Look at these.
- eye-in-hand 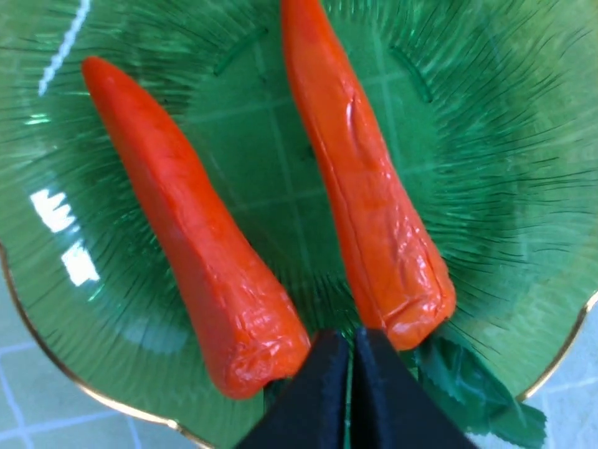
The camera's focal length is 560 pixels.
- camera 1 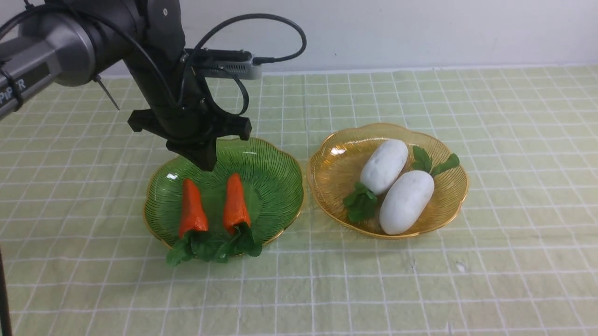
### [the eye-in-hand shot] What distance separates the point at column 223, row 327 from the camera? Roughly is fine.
20 cm or so.

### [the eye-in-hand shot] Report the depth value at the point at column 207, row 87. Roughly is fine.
Its depth is about 23 cm.

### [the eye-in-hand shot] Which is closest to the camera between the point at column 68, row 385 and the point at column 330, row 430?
The point at column 330, row 430 is nearer.

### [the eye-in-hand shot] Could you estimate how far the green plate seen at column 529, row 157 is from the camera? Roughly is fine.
23 cm from the camera.

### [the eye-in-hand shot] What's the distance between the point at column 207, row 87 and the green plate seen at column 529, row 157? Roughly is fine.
About 13 cm.

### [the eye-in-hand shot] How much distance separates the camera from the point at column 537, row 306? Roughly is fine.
23 cm.

